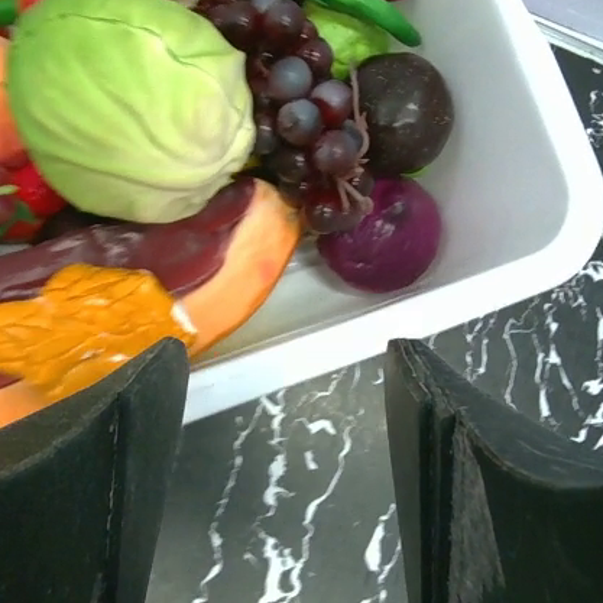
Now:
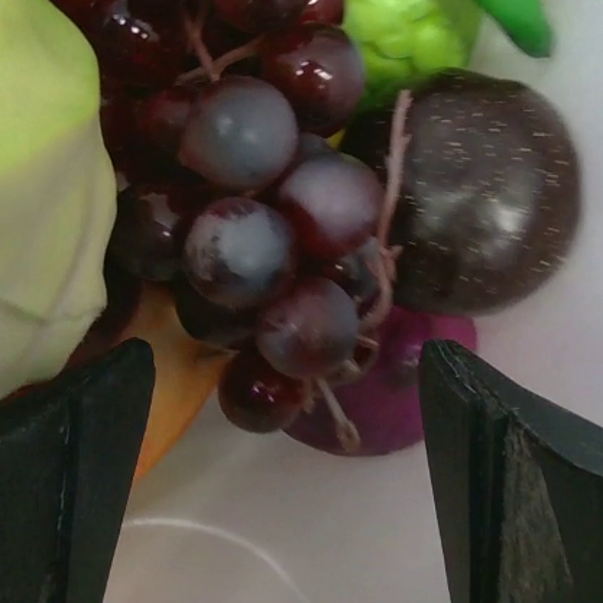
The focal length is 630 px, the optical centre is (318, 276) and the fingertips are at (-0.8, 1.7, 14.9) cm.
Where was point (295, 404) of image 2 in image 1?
[340, 211]
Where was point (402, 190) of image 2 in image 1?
[363, 100]
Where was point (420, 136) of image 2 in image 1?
[365, 79]
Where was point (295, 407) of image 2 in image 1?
[340, 214]
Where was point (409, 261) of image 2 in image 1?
[374, 134]
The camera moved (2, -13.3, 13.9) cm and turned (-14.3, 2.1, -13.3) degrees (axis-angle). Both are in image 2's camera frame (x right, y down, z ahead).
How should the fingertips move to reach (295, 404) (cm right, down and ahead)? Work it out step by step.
Match in image 1: (340, 211)
Lens distortion: small
Without the rotation = (340, 211) rotated by (14.3, -2.1, 13.3) degrees = (352, 51)
Disparity in y = 51 - 404 = -353 px
Pixels from centre = 51 - 276 = -225 px
Depth = (focal length * move down - pixels from centre * move ahead) / disparity = (630 * (-13.3) - (-225) * 13.9) / (-353) = (-8379 - (-3127.5)) / (-353) = -5251.5 / (-353) = 14.9 cm
Right of the camera = (x - centre x) * depth / focal length = (295 - 318) * 14.9 / 630 = -0.5 cm
Down from the camera = (y - centre y) * depth / focal length = (404 - 276) * 14.9 / 630 = 3.0 cm
From the fingertips = (right, down, depth) - fingertips = (-0.5, 3.0, 14.9) - (-0.8, 1.7, 14.9) = (0.3, 1.3, 0.0) cm
Is that point where the fingertips would close? yes
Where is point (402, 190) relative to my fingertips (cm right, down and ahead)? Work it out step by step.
Match in image 1: (363, 100)
Lens distortion: small
Without the rotation = (363, 100) rotated by (14.3, -2.1, 13.3) degrees = (406, -69)
Disparity in y = -69 - 190 = -259 px
Pixels from centre = -69 - 276 = -345 px
Depth = (focal length * move down - pixels from centre * move ahead) / disparity = (630 * (-13.3) - (-345) * 13.9) / (-259) = (-8379 - (-4795.5)) / (-259) = -3583.5 / (-259) = 13.8 cm
Right of the camera = (x - centre x) * depth / focal length = (402 - 318) * 13.8 / 630 = 1.8 cm
Down from the camera = (y - centre y) * depth / focal length = (190 - 276) * 13.8 / 630 = -1.9 cm
From the fingertips = (right, down, depth) - fingertips = (1.8, -1.9, 13.8) - (-0.8, 1.7, 14.9) = (2.6, -3.6, -1.1) cm
Is that point where the fingertips would close? no
